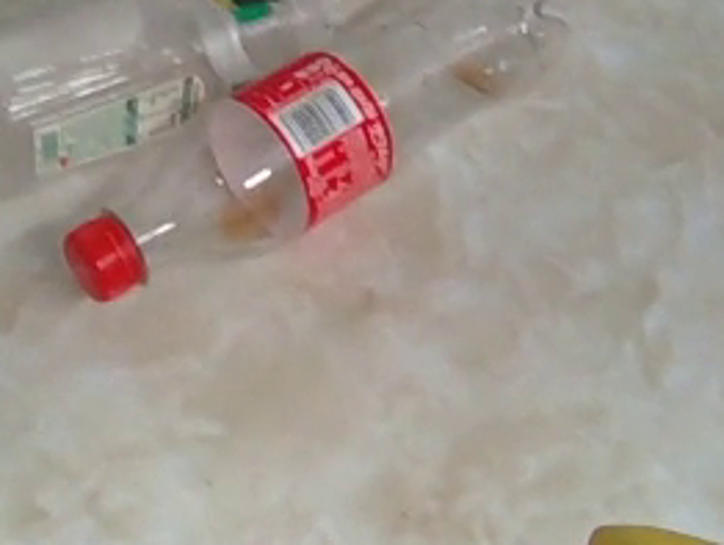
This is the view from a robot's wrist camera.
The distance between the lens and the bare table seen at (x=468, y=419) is forty-two centimetres.
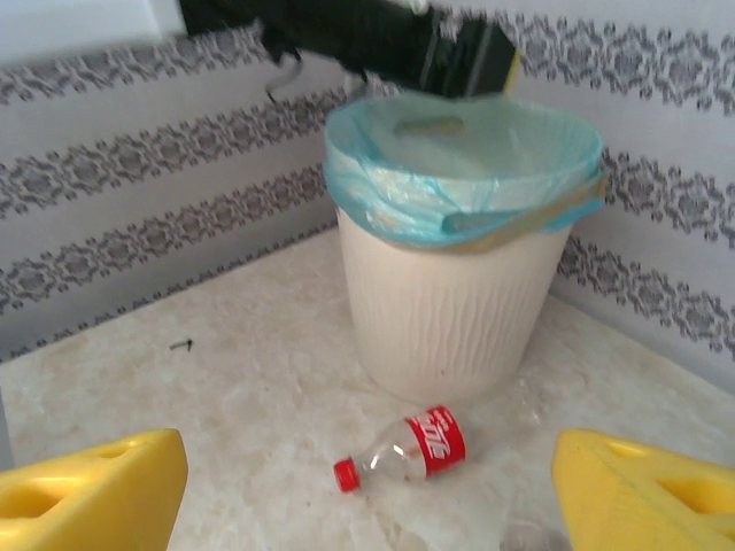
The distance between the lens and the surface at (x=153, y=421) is fifty-three centimetres.
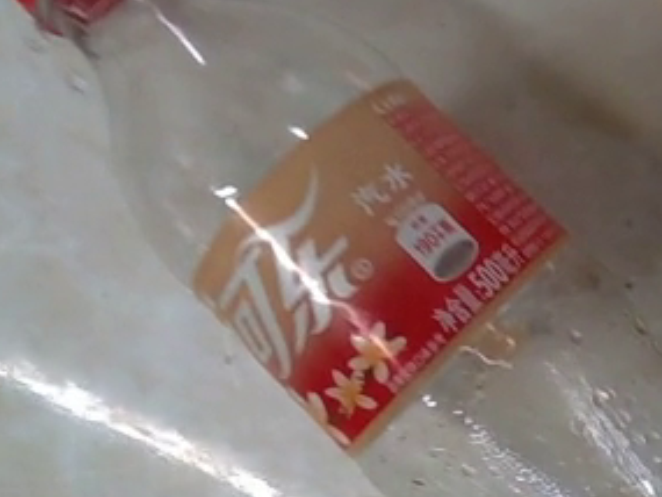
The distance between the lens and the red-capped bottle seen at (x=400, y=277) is fifteen centimetres.
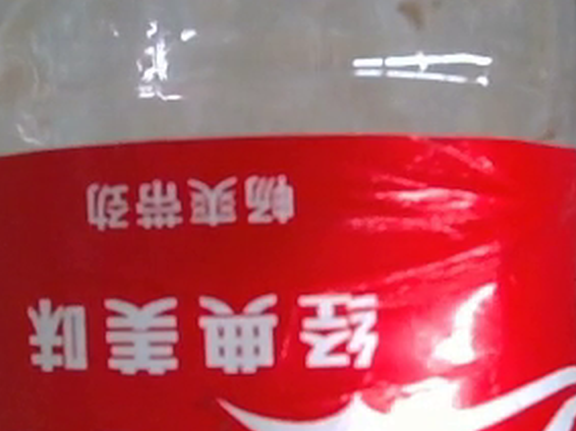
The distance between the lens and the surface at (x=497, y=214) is six centimetres.
